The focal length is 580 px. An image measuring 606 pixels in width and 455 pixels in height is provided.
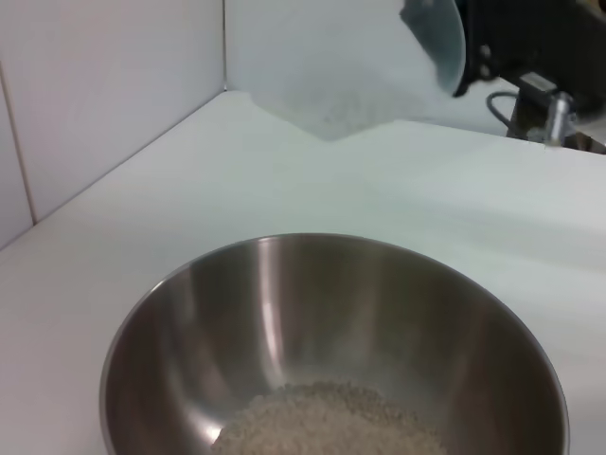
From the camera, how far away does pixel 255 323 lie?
0.38 metres

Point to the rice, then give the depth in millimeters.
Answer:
[327, 422], 361 millimeters

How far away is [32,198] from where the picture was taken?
20.32 inches

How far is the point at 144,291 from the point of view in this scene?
0.46 meters

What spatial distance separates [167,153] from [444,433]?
44.3 centimetres

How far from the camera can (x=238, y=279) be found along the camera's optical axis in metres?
0.38

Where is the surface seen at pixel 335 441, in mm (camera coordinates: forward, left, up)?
(350, -24, -127)

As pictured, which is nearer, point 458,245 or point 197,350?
point 197,350

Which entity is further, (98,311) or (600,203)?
(600,203)

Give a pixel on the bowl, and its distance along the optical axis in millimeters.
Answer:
(265, 313), 386 millimeters

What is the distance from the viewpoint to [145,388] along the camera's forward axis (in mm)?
311

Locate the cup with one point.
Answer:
(350, 65)

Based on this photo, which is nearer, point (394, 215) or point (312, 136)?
point (394, 215)

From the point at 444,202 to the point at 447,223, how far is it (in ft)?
0.13

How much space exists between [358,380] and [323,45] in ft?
1.68

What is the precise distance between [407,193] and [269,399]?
0.31 metres

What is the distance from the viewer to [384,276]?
385 mm

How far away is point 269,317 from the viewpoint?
387 millimetres

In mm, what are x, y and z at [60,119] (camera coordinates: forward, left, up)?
(525, 213, 99)

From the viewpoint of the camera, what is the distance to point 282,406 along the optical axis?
36.8cm
